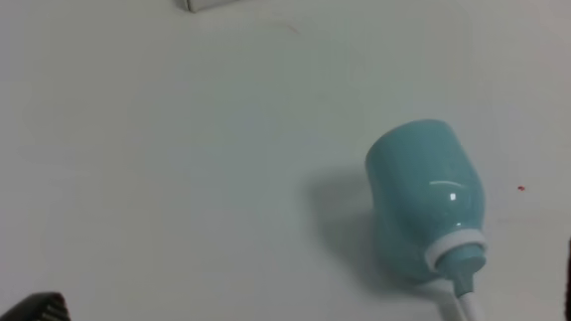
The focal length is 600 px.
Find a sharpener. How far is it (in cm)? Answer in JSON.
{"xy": [427, 194], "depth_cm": 33.7}
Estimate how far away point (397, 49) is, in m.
0.54
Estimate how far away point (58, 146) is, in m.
0.47
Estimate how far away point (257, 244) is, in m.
0.41
